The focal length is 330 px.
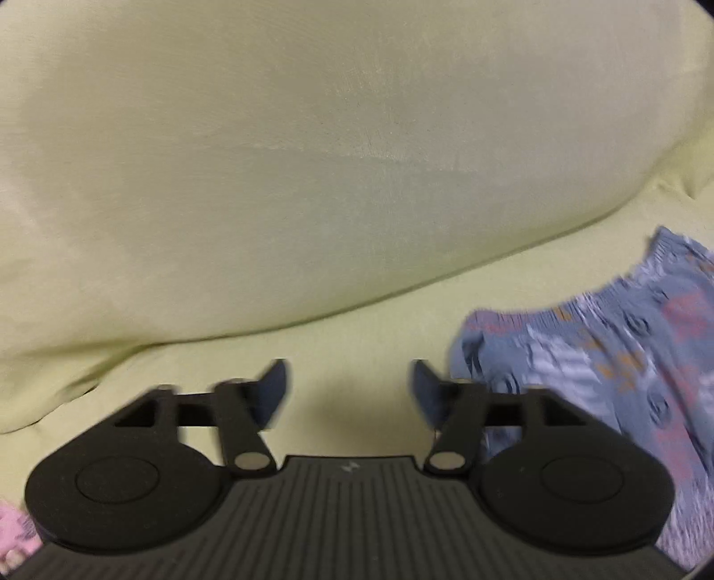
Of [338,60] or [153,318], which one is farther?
[153,318]

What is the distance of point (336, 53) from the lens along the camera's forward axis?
0.165 m

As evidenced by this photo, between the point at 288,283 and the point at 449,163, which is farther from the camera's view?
the point at 288,283

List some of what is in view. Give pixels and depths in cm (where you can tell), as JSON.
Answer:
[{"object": "yellow-green sofa seat", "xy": [357, 348], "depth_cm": 26.6}, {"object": "pink patterned cloth", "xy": [16, 536]}]

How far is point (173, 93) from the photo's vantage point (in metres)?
0.159

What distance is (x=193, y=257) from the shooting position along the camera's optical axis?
0.791 feet

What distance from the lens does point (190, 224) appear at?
222 millimetres

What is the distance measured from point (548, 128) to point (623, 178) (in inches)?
6.57

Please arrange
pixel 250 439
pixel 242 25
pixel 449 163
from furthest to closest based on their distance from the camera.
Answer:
pixel 449 163 > pixel 242 25 > pixel 250 439

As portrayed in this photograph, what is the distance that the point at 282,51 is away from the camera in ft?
0.519

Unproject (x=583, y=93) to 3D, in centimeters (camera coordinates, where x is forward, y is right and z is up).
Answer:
(20.0, 20.4, 17.0)

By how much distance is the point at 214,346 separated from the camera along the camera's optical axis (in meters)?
0.305

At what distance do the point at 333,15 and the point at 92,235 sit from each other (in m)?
0.239

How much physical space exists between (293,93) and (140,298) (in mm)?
217

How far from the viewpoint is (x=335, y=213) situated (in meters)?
0.240

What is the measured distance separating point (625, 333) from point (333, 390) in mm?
225

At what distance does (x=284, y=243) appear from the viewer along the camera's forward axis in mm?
250

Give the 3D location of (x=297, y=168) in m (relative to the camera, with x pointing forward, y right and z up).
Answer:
(0.212, -0.036, 0.080)
